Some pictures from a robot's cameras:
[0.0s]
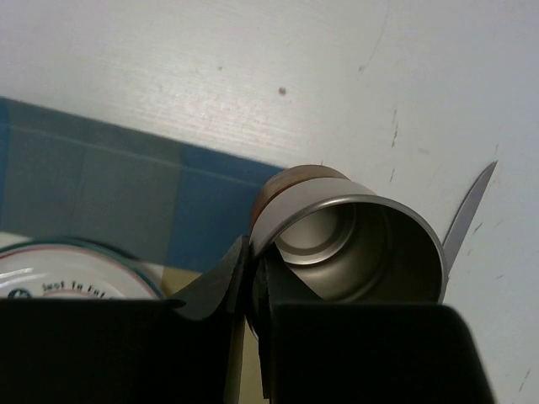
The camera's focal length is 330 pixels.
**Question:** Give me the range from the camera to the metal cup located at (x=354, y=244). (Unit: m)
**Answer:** 0.192 meters

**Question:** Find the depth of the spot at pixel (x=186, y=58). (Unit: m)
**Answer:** 0.271 meters

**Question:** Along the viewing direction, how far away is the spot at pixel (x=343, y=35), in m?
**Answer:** 0.286 meters

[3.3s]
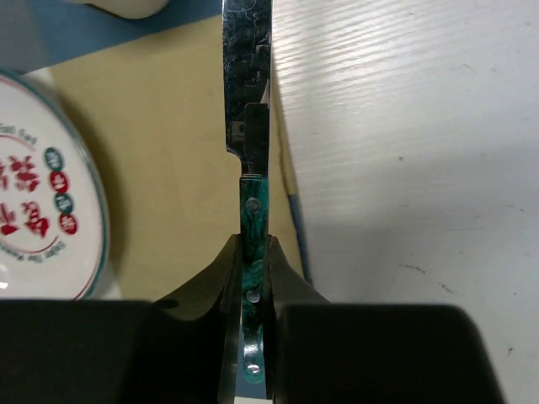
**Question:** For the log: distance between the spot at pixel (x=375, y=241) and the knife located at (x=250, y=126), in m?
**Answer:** 0.115 meters

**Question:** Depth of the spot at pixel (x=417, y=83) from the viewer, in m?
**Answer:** 0.172 meters

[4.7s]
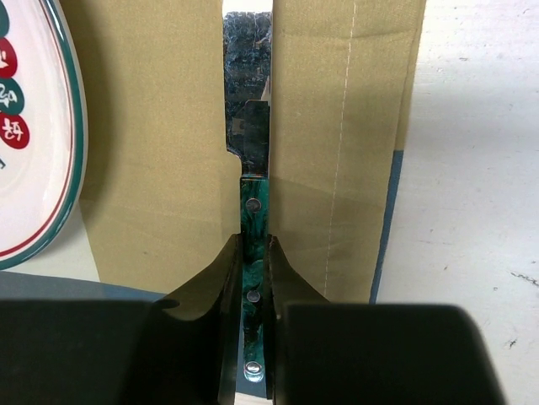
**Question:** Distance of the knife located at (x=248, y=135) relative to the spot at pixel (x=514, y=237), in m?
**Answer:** 0.119 meters

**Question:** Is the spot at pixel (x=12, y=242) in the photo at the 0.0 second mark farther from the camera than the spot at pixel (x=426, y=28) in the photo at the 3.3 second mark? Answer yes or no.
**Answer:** yes

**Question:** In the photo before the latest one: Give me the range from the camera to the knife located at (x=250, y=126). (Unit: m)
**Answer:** 0.126 meters

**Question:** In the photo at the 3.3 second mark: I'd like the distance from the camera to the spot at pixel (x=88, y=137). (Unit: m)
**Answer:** 0.230 meters

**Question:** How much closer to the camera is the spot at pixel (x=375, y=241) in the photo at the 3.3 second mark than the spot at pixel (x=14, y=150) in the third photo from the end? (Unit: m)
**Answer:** 0.064 meters

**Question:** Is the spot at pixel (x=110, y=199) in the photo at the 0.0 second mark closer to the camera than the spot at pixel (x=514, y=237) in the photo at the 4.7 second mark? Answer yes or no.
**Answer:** no

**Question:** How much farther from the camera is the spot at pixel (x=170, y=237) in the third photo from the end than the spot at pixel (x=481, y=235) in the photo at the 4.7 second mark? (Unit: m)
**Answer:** 0.148 meters

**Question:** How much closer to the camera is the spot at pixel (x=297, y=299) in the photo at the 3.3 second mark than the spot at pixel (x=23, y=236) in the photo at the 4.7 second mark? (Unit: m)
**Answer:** 0.088 meters

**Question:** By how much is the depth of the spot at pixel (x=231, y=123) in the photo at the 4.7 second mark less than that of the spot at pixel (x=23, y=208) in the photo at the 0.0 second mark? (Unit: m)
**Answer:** 0.139 meters

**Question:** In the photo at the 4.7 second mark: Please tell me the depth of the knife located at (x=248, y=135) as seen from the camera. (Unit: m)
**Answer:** 0.132 meters

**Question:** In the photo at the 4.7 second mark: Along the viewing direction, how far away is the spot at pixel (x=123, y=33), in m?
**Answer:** 0.133 meters

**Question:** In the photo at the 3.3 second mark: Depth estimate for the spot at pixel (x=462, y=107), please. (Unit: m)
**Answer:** 0.170 meters

